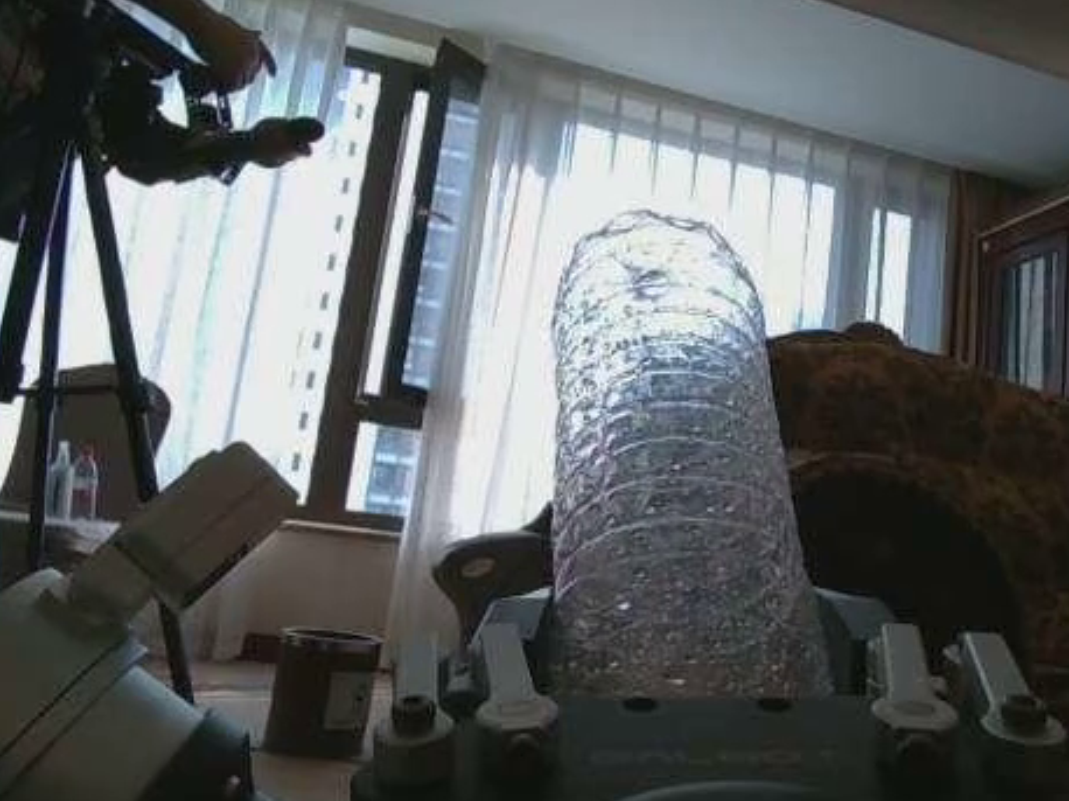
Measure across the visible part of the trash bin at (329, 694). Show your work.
True span ~ 18.7 cm
Opposite edges: (275, 685), (369, 702)
Span in pixels = sqrt((369 - 275)**2 + (702 - 685)**2) = 96 px
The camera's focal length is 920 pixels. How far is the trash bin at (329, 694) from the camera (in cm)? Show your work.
Distance from the camera = focal length * true span / span in pixels = 920 * 18.7 / 96 = 179.2 cm
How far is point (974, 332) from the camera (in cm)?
386.1
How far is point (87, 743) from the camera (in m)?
0.211
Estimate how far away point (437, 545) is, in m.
3.133
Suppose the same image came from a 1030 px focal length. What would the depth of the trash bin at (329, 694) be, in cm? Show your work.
Distance from the camera = focal length * true span / span in pixels = 1030 * 18.7 / 96 = 200.6 cm
